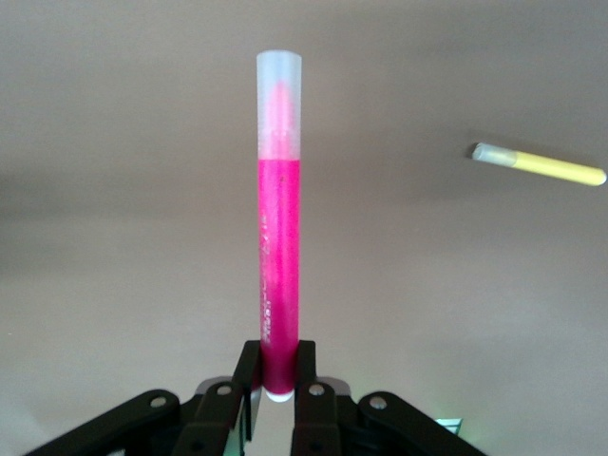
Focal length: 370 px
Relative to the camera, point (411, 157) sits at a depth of three hundred thirty-six millimetres.
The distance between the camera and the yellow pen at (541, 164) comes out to three hundred thirty-two millimetres.
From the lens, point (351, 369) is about five hundred eighteen millimetres away.
